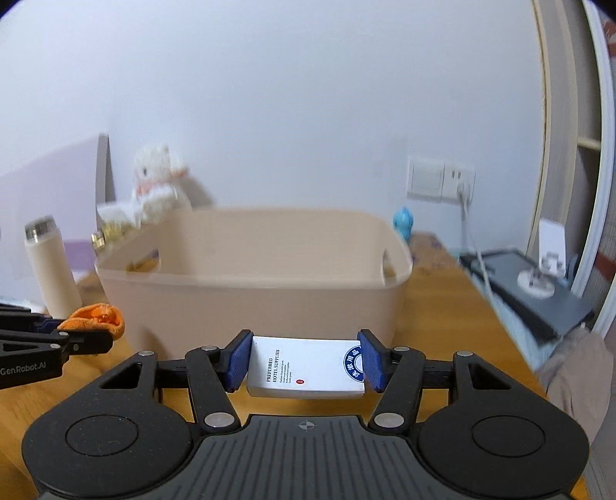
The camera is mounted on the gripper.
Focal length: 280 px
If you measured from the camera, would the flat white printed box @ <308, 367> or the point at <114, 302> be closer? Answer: The flat white printed box @ <308, 367>
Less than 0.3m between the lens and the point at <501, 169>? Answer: No
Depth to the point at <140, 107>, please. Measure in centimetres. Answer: Approximately 56.4cm
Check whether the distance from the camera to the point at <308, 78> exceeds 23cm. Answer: Yes
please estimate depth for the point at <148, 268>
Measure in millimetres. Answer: Approximately 485mm
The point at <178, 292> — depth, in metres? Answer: Approximately 0.197m
